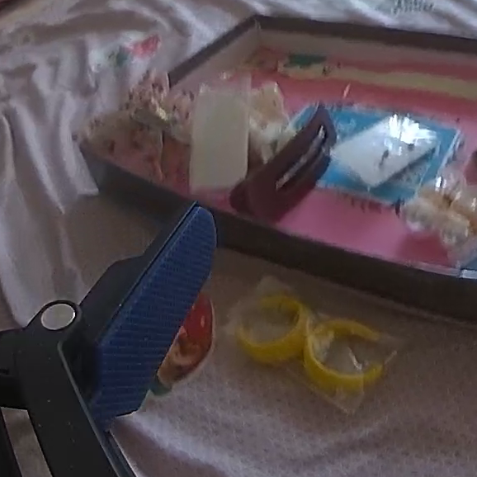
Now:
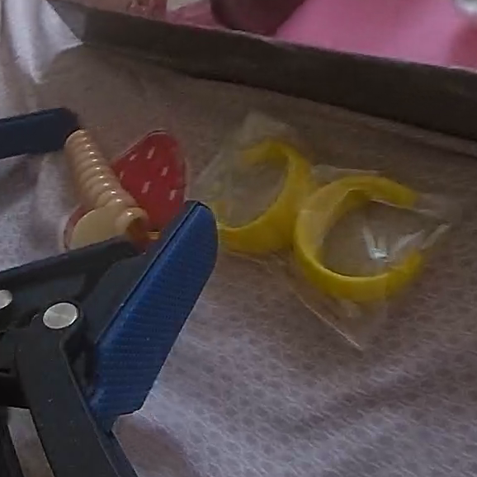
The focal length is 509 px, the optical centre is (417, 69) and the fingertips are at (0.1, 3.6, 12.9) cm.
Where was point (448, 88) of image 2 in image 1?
[397, 274]
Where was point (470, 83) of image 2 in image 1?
[411, 272]
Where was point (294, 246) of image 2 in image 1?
[304, 356]
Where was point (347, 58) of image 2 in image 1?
[330, 247]
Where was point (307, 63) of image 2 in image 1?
[303, 248]
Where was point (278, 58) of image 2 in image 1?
[283, 242]
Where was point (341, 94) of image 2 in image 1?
[327, 271]
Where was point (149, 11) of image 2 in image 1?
[174, 185]
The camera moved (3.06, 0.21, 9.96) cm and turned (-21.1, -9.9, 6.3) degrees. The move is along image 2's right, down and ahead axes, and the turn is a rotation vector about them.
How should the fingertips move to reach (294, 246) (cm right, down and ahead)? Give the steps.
In image 1: (304, 356)
Lens distortion: large, but it has little effect on this depth
With the camera's turn undone = (304, 356) rotated by (21.1, 9.9, -6.3) degrees = (421, 145)
Disparity in x = 421 − 294 = 127 px
Pixels from centre = 421 − 417 = 4 px
Depth = (focal length × move right − pixels from centre × move ahead) / disparity = (509 × 3.06 − 4 × 9.96) / 127 = (1557.54 − 39.84) / 127 = 1517.7 / 127 = 12.0 cm
Right of the camera ≈ -3.1 cm
Down from the camera ≈ 4.5 cm
From the fingertips = (right, down, depth) − fingertips = (-3.1, 4.5, 12.0) − (0.1, 3.6, 12.9) = (-3.2, 0.9, -0.9) cm
Between the fingers? maybe
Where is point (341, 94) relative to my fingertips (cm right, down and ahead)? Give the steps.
In image 1: (327, 271)
Lens distortion: large, but it has little effect on this depth
With the camera's turn undone = (327, 271) rotated by (21.1, 9.9, -6.3) degrees = (431, 76)
Disparity in x = 431 − 341 = 90 px
Pixels from centre = 431 − 417 = 14 px
Depth = (focal length × move right − pixels from centre × move ahead) / disparity = (509 × 3.06 − 14 × 9.96) / 90 = (1557.54 − 139.44) / 90 = 1418.1 / 90 = 15.8 cm
Right of the camera = (x − centre x) × depth / focal length = (341 − 417) × 15.8 / 509 = -2.4 cm
Down from the camera = (y − centre y) × depth / focal length = (94 − 69) × 15.8 / 509 = 0.8 cm
From the fingertips = (right, down, depth) − fingertips = (-2.4, 0.8, 15.8) − (0.1, 3.6, 12.9) = (-2.5, -2.8, 2.9) cm
Between the fingers? no
